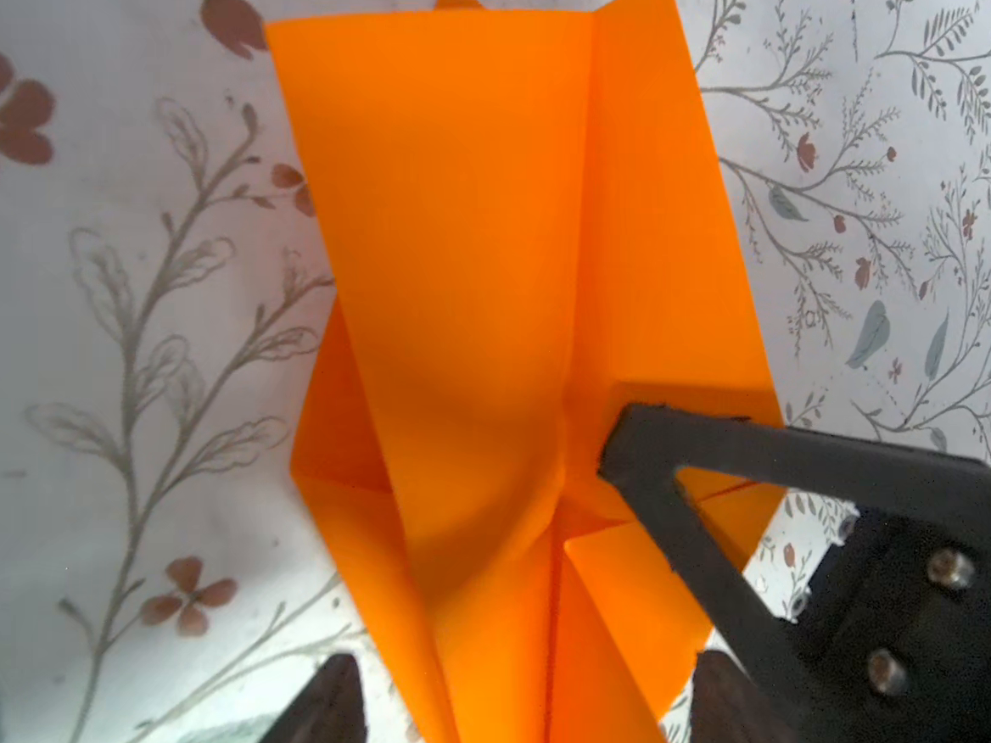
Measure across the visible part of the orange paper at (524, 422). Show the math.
Physical size ≈ 9.9 cm
Edges: (295, 478), (767, 365)
Size in pixels = √((767 - 295)² + (478 - 365)²) = 485 px
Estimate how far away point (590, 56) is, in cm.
11.7
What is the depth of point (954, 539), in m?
0.102
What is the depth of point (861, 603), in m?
0.118
